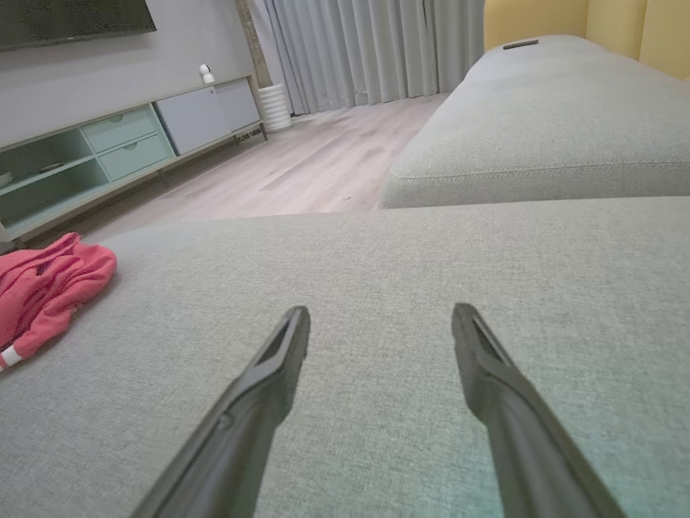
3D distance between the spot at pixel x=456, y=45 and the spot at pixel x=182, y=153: 2.48 metres
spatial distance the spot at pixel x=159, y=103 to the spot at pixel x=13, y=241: 1.06 metres
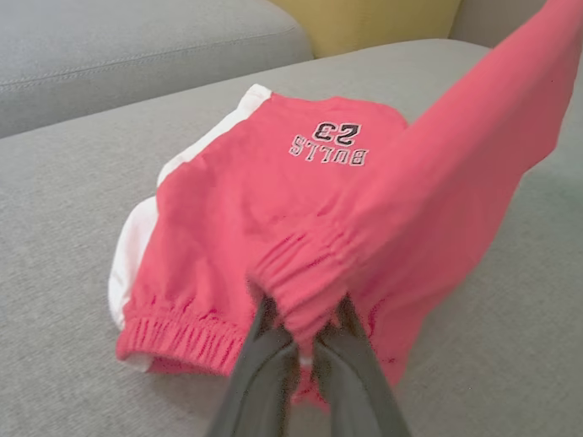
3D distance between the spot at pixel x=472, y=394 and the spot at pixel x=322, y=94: 0.31 metres
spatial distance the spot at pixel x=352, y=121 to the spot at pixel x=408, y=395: 0.22 metres
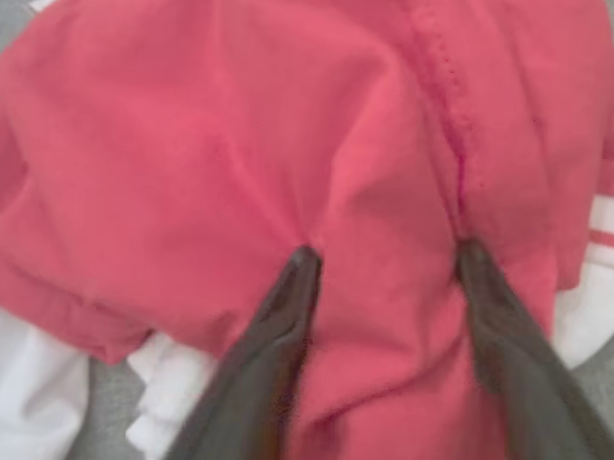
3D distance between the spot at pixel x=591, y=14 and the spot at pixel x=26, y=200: 0.14 metres
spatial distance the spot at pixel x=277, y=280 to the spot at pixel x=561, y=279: 0.06 metres
